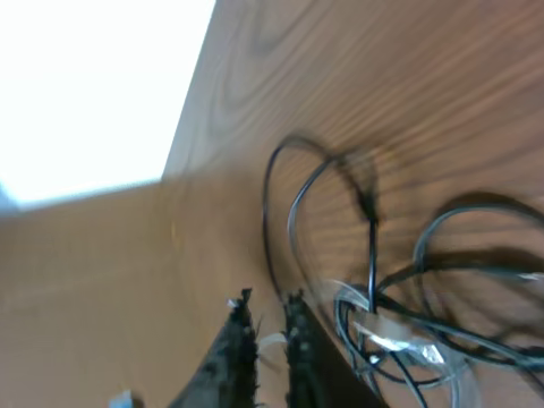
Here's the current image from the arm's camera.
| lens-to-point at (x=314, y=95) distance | 296 mm. |
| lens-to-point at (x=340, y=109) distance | 272 mm. |
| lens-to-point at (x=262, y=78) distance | 367 mm. |
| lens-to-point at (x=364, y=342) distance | 313 mm. |
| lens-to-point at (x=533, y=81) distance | 158 mm. |
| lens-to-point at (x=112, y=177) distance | 888 mm. |
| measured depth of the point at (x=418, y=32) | 200 mm. |
